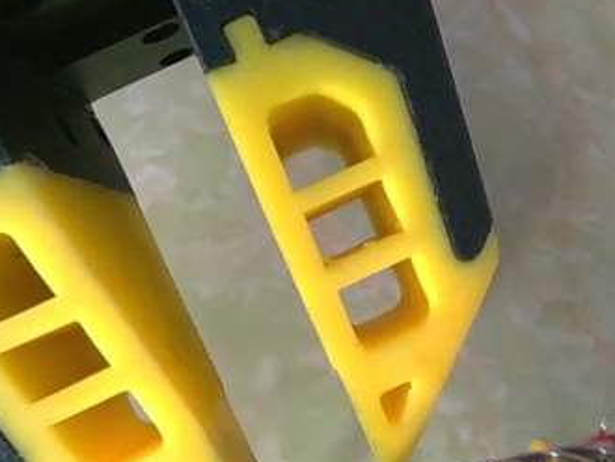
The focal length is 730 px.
Looking at this photo, what's the depth of the spot at pixel (64, 129), in inches? about 4.4 in
How far does the spot at pixel (107, 457) lie from the point of view of this shot, in inches? about 3.7 in
depth from camera for the spot at pixel (550, 138)
(in inches) about 13.7 in
Calculate the distance from the spot at pixel (550, 138) to the spot at pixel (396, 449). (in inches) about 11.1 in
In this picture, how far from the camera is the spot at pixel (40, 312), in inches? about 3.4 in
Any idea how far the spot at pixel (478, 244) is from the spot at pixel (64, 129), in inches? about 2.5 in
